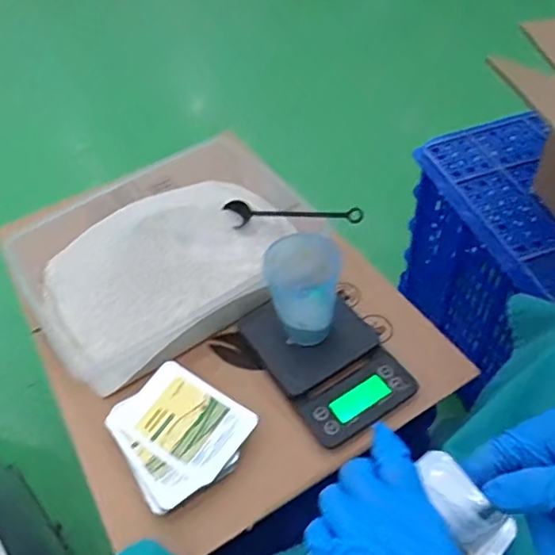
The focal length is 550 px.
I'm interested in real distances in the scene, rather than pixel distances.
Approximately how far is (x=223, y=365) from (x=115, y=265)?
18.9 cm

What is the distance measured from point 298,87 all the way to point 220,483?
2.657 feet

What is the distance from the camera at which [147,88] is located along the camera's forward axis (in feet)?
4.250

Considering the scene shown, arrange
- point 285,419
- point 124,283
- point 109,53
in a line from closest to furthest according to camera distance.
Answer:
point 285,419, point 124,283, point 109,53

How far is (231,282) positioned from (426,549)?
42.5 centimetres

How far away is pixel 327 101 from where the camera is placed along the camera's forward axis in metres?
1.081

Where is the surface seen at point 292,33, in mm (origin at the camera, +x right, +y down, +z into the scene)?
(27, -449, 1003)

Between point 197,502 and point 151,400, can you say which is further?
point 151,400

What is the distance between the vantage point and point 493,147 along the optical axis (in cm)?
91.6

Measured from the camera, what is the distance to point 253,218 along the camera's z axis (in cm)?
78.5

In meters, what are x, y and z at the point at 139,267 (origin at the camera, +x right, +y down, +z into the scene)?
(-0.174, -0.012, 0.685)

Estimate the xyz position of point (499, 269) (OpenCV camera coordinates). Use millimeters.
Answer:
(319, -11, 782)

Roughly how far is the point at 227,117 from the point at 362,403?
88.7 centimetres

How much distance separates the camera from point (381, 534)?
298 millimetres

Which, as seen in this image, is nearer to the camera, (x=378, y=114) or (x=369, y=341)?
(x=369, y=341)

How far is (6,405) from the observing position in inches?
54.64

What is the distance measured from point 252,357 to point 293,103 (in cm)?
68.9

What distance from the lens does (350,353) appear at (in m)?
0.631

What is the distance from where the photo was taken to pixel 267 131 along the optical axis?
1269mm

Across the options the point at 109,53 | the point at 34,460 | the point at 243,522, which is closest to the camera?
the point at 243,522

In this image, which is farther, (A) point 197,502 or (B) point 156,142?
(B) point 156,142

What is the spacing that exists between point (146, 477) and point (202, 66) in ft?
3.067

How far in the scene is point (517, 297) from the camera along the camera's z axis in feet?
2.097
